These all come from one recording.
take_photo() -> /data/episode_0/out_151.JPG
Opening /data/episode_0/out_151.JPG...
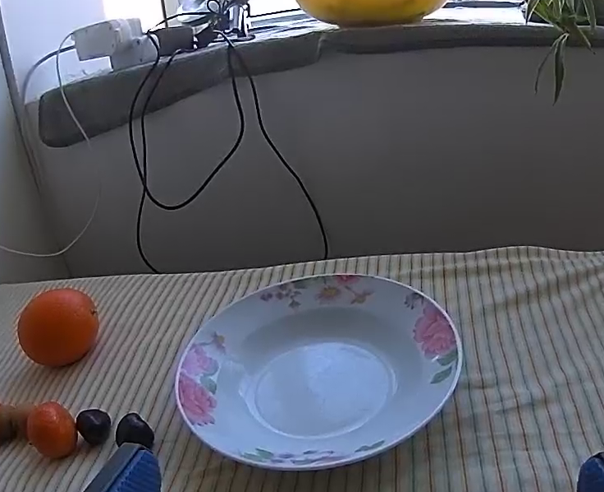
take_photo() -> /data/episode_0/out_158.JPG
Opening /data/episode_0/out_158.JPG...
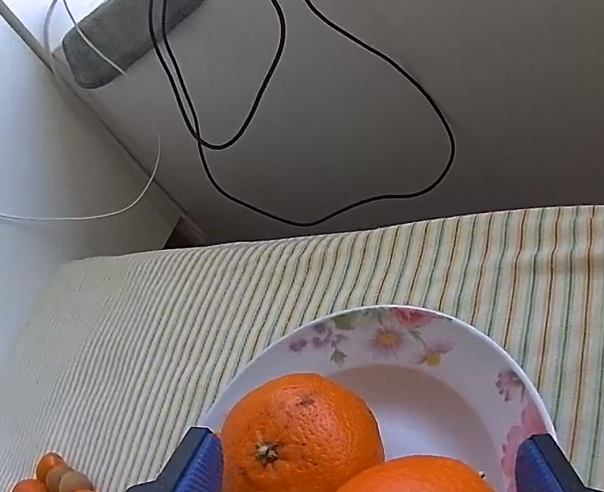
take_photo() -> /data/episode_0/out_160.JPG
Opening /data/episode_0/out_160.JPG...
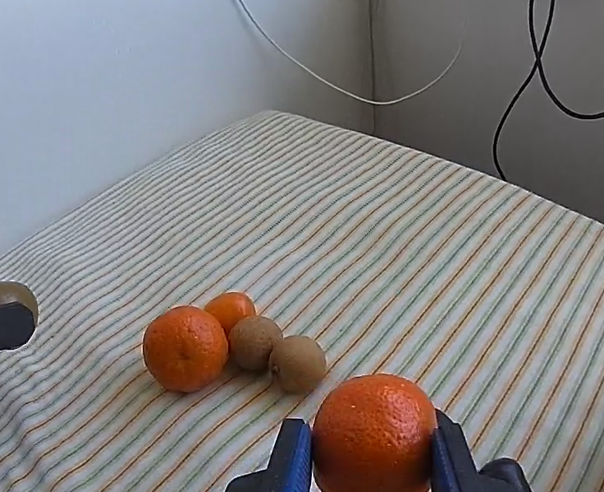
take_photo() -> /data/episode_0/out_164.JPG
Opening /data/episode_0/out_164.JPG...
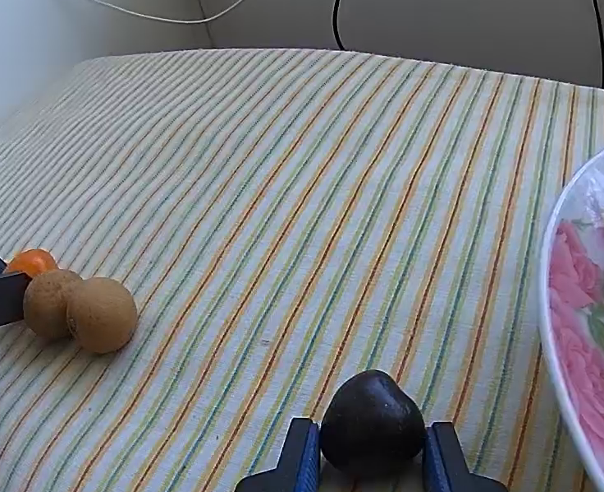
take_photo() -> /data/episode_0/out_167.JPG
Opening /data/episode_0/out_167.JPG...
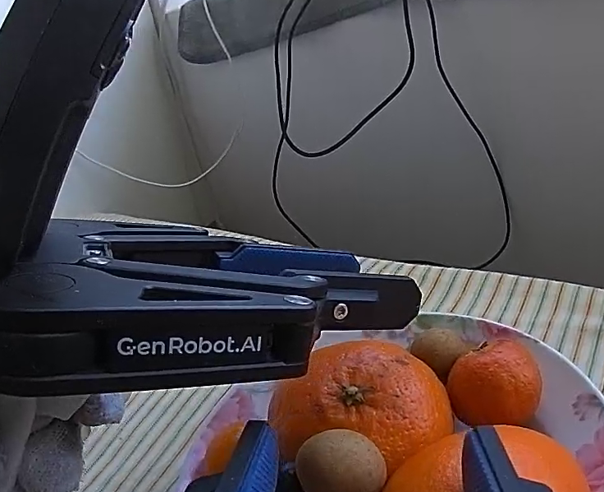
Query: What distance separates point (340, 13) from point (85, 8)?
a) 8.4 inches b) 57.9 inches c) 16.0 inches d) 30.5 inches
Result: c) 16.0 inches
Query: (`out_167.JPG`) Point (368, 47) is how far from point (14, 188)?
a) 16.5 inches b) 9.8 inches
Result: a) 16.5 inches
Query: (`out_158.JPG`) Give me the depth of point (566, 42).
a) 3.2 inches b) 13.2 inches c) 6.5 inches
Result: b) 13.2 inches
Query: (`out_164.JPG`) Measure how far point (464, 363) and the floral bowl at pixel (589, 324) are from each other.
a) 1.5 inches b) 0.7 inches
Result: a) 1.5 inches
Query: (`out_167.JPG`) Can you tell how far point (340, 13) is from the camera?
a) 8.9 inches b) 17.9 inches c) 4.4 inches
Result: b) 17.9 inches
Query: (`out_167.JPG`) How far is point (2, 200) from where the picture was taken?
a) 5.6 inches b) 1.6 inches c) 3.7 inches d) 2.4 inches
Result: c) 3.7 inches
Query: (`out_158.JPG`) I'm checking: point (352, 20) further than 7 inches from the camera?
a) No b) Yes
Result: b) Yes
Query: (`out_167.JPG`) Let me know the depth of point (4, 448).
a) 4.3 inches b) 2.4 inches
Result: a) 4.3 inches
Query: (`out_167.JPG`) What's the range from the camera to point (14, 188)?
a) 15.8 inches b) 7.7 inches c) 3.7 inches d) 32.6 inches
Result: c) 3.7 inches
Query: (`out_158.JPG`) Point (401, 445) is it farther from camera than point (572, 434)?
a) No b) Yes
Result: b) Yes
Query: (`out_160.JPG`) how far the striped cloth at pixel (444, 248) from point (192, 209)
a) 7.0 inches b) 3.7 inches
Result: a) 7.0 inches
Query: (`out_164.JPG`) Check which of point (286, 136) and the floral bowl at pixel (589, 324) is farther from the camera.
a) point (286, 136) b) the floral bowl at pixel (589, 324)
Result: a) point (286, 136)
